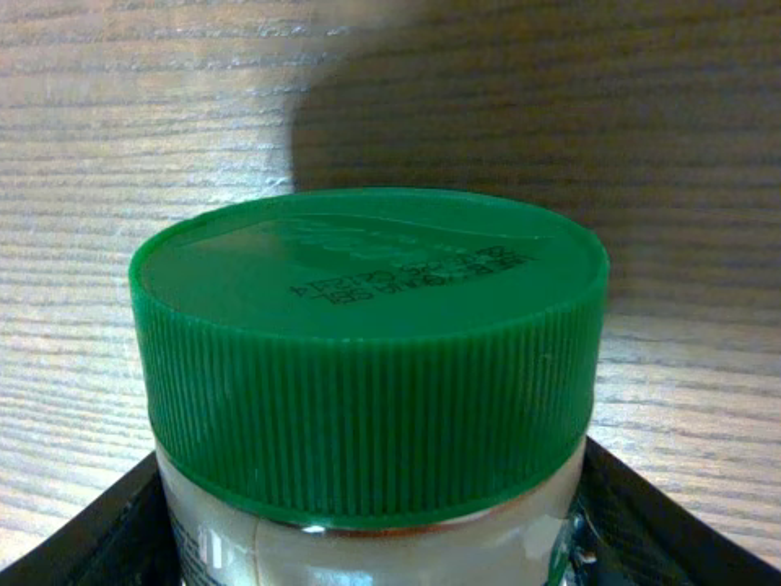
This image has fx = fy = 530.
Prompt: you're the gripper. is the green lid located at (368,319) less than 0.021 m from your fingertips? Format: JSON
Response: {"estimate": false}

